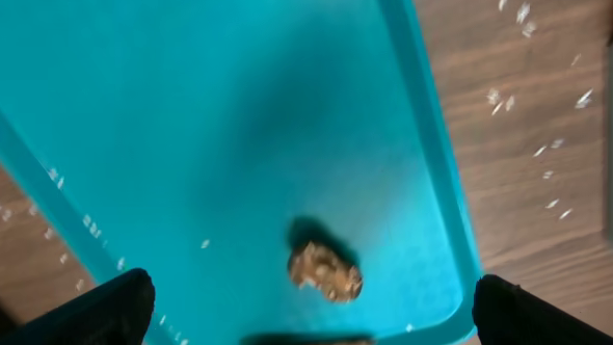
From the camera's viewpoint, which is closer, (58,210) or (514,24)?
(514,24)

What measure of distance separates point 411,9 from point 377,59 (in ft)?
0.112

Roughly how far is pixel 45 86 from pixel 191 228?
0.473 ft

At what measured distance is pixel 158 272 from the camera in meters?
0.301

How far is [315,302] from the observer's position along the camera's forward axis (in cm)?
30.1

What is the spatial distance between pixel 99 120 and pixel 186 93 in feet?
0.233

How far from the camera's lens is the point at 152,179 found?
262 mm

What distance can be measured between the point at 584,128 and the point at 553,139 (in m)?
0.020

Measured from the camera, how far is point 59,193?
273mm

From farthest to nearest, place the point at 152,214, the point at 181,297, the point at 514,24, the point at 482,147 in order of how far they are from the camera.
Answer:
the point at 181,297
the point at 152,214
the point at 482,147
the point at 514,24

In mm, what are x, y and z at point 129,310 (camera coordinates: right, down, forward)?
(-44, 34, 85)

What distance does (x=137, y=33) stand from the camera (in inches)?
8.63

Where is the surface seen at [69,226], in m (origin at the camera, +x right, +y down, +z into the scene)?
(-0.198, 0.045, 0.284)

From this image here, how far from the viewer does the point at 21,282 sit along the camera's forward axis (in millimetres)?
321

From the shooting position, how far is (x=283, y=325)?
0.315 metres

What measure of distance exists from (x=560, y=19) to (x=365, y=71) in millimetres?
119

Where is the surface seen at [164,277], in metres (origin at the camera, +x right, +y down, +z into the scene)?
(-0.126, 0.094, 0.302)

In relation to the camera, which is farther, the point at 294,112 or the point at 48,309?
the point at 48,309

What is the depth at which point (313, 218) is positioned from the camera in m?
0.265

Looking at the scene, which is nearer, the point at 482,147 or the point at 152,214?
the point at 482,147

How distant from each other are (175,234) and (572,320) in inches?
10.66

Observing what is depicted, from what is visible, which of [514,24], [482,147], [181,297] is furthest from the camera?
[181,297]

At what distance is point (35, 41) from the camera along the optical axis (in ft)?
0.742
